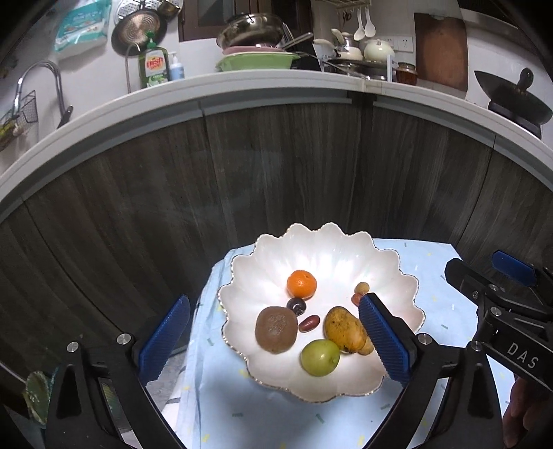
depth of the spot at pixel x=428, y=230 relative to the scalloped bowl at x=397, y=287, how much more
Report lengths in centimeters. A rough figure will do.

18 cm

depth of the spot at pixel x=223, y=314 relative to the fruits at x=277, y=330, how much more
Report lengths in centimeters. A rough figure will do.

7 cm

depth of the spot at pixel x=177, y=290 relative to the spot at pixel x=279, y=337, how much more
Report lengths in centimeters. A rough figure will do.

25 cm

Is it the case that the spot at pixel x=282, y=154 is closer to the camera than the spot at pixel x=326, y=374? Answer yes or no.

No

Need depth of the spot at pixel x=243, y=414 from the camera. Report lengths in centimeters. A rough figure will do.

19 cm

